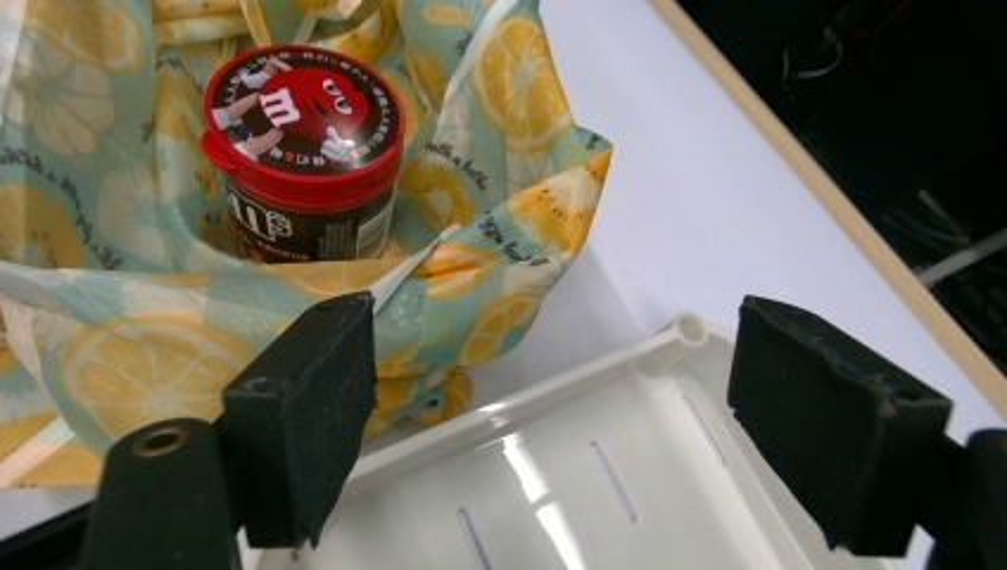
Before I pick it up, is the red lid at x=305, y=119 wider than 140 mm? Reply YES or NO. NO
Q: distance between the white tray at x=599, y=473 and the red lid at x=305, y=119 (mm)? 178 mm
Need to know the nearer one: the red lid at x=305, y=119 or the white tray at x=599, y=473. the red lid
